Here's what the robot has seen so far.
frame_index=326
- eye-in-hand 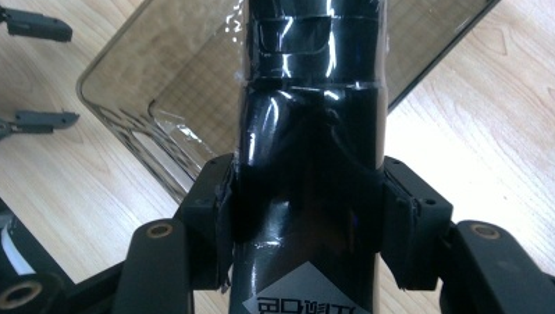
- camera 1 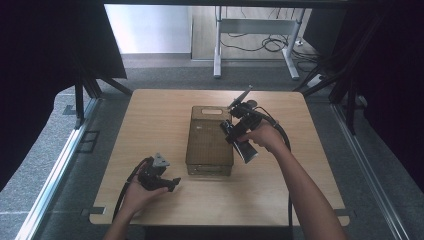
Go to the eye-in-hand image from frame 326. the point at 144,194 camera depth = 26.4 centimetres
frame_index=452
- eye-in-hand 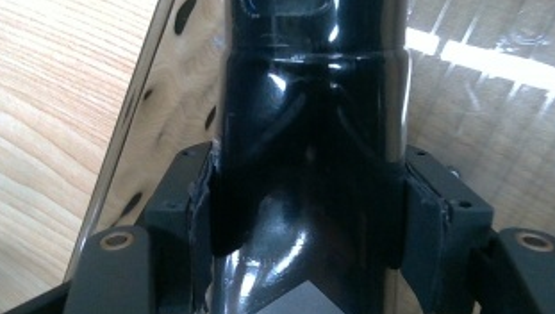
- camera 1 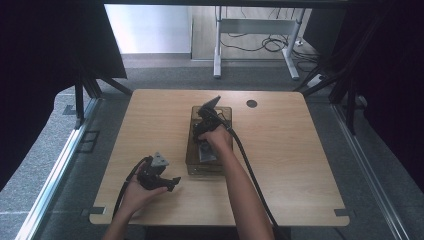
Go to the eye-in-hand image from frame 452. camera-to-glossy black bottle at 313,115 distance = 7.3 centimetres
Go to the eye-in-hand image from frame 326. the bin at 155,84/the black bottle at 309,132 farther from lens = The bin
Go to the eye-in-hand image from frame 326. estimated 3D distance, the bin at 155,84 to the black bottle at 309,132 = 21.2 centimetres
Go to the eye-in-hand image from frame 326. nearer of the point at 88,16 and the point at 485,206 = The point at 485,206
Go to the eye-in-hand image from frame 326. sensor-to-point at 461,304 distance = 6.1 centimetres
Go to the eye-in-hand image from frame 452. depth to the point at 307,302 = 7.7 centimetres
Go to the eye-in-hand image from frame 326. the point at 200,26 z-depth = 24.4 centimetres
